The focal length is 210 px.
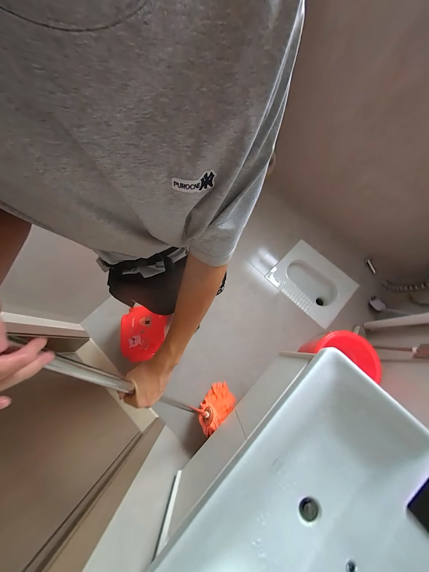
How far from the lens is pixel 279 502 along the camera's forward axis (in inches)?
25.46

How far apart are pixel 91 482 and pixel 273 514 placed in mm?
807

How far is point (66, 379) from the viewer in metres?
1.06

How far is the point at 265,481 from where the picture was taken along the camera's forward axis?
669mm

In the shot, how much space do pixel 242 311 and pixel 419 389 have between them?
104.9cm

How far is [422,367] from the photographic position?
3.627 ft

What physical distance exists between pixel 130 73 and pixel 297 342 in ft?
4.53

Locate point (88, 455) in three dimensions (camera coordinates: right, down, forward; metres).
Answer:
(-0.594, 0.798, 0.976)

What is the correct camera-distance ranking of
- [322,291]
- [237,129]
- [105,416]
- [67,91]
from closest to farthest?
[67,91]
[237,129]
[105,416]
[322,291]

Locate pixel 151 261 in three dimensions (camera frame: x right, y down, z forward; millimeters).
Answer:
(-149, -58, 487)

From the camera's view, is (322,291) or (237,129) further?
(322,291)

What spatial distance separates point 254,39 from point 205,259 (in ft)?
0.80

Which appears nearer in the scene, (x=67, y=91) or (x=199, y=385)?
(x=67, y=91)

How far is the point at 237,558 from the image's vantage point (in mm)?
613

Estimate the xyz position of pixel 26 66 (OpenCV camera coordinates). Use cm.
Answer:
(-12.8, -14.9, 14.1)

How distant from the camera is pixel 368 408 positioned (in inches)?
23.54

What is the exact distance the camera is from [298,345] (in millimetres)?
1285

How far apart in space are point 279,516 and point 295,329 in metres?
0.90

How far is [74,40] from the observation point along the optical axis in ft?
0.46

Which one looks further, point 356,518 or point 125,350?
point 125,350

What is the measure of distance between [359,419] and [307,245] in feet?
4.37

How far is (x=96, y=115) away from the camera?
0.570ft

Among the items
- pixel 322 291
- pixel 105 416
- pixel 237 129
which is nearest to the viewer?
pixel 237 129
